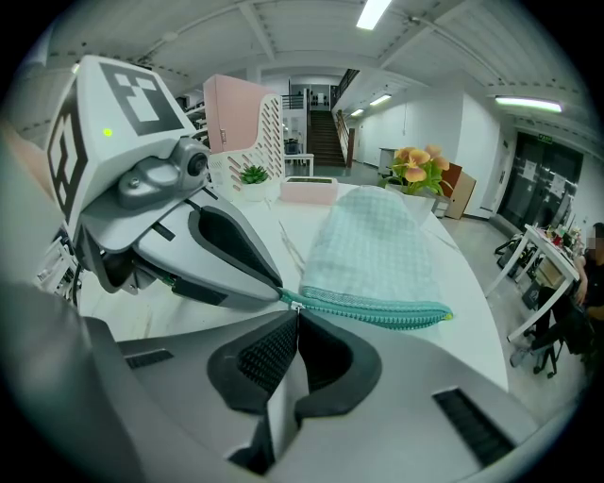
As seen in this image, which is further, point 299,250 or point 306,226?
point 306,226

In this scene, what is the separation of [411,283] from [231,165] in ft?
1.358

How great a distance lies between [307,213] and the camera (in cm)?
27.9

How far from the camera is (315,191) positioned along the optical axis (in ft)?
1.011

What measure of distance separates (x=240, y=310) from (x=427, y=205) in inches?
11.25

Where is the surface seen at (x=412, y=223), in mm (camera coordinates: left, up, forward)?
(-144, 20, 154)

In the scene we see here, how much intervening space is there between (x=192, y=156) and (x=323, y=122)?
216.41 inches

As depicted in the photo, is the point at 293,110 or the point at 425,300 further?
the point at 293,110

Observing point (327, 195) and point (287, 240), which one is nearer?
point (287, 240)

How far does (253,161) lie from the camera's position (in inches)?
14.75

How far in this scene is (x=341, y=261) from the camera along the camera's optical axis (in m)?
0.128

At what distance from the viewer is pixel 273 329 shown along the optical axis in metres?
0.073

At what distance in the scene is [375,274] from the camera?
11.6 cm

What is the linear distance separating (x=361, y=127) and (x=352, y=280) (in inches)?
241.49

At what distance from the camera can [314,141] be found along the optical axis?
162.53 inches

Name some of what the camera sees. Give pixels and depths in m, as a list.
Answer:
- small silver slider (294, 307): 0.110 m
- teal zipper (376, 313): 0.089 m

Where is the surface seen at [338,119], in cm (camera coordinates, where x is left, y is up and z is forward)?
(-127.3, 398.1, 384.4)

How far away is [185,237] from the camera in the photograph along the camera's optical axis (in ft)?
0.230
